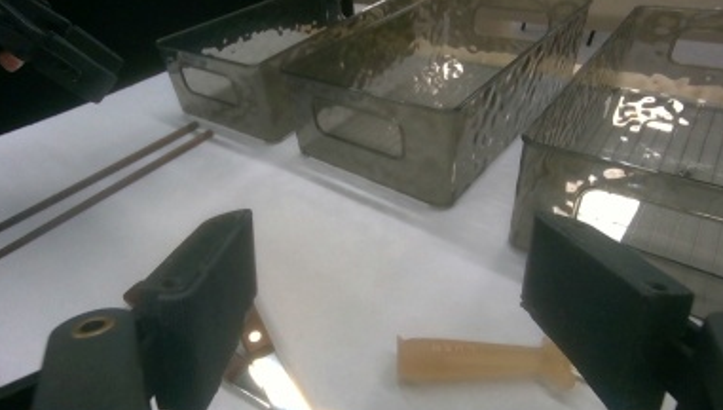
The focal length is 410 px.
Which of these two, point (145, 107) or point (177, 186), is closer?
point (177, 186)

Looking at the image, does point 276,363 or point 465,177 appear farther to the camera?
point 465,177

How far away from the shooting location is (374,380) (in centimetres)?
20.0

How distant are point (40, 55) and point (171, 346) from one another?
271 mm

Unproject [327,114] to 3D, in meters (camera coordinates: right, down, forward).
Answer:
(-0.026, -0.068, 0.312)

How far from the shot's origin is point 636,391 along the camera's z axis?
0.07 metres

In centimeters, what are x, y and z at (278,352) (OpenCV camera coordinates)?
(-4.4, 7.8, 21.7)

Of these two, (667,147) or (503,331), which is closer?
(503,331)

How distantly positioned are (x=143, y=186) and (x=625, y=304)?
365 millimetres

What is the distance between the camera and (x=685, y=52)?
36.0cm

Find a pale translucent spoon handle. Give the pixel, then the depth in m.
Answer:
[482, 359], 0.193 m

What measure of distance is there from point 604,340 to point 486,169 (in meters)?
0.26

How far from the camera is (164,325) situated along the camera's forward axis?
6.4 centimetres

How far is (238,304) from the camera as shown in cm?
8.6

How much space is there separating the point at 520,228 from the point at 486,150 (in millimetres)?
82

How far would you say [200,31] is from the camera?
1.455 ft

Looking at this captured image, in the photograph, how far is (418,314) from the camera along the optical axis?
0.23m

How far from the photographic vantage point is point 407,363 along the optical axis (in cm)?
19.4
